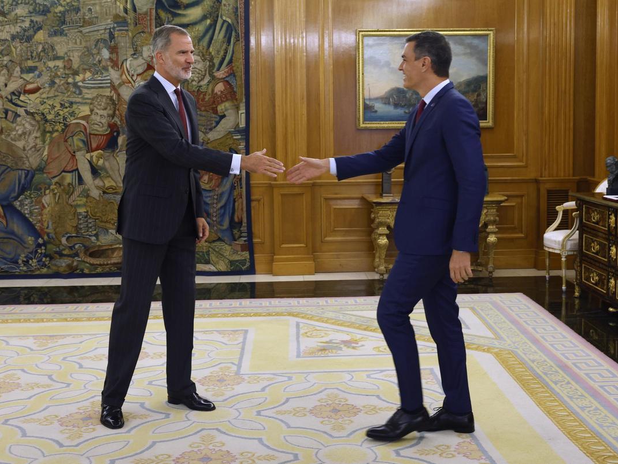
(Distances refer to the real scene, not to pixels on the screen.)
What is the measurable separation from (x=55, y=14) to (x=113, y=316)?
4829mm

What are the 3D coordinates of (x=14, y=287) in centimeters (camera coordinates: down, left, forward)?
(53, 282, 733)

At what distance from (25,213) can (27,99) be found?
1.13 m

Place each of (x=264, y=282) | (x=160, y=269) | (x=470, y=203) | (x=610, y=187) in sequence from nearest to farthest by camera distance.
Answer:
(x=470, y=203) < (x=160, y=269) < (x=610, y=187) < (x=264, y=282)

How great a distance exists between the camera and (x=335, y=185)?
7.80 m

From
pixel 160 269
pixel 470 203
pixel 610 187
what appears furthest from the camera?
pixel 610 187

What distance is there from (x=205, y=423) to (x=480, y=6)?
5.52 m

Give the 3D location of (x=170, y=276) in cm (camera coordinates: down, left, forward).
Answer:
(22, 69, 380)

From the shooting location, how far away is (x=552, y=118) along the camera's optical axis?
25.1 feet

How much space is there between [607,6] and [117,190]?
500cm

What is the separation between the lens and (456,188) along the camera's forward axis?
326 centimetres

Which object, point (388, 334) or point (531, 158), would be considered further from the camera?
point (531, 158)

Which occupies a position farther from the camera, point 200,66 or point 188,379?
point 200,66

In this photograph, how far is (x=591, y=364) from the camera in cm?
452

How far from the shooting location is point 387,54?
7.62m

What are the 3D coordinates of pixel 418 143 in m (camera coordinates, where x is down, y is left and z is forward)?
(-0.38, -0.47, 3.29)

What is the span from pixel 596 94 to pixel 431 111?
4.76 metres

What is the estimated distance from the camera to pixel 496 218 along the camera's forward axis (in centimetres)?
743

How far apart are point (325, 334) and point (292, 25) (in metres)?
3.50

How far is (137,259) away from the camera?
3616 millimetres

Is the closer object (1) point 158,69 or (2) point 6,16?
(1) point 158,69

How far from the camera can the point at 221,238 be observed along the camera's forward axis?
7.79m

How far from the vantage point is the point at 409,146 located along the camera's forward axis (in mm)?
3357
